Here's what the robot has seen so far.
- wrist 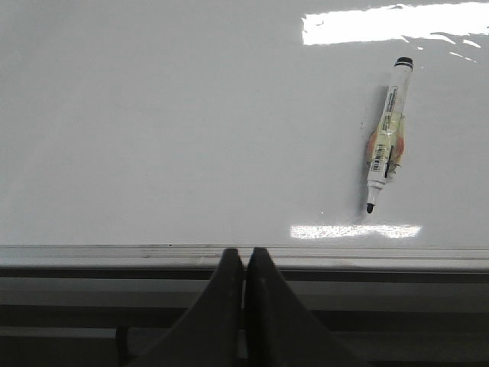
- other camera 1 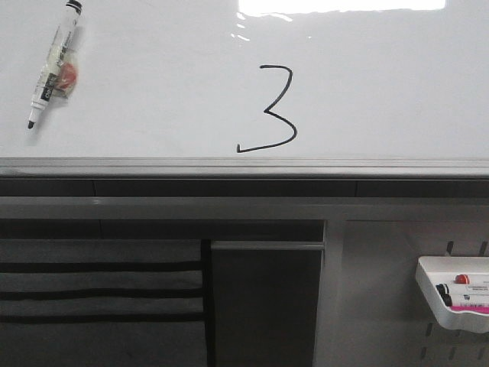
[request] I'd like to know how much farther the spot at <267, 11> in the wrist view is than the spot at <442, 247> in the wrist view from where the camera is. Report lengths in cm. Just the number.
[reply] 6
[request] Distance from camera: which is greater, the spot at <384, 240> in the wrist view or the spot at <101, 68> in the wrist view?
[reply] spot at <101, 68> in the wrist view
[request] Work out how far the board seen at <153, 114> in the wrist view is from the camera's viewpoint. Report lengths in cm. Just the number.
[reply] 35
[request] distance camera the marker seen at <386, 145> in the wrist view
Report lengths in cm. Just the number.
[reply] 31
